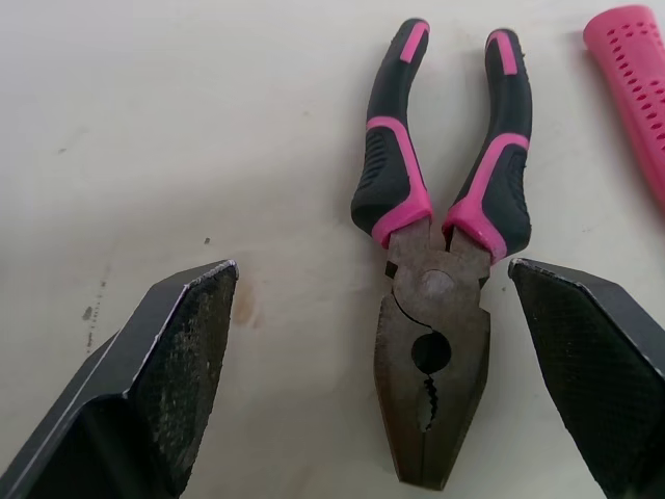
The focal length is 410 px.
A string stretched from pixel (273, 244) to pixel (590, 442) would measure nine centimetres.
Comparing pixel (553, 28) and pixel (637, 339), the smaller distance from the camera belongs to pixel (637, 339).
The distance of pixel (347, 153) from pixel (553, 28) is about eleven centimetres.
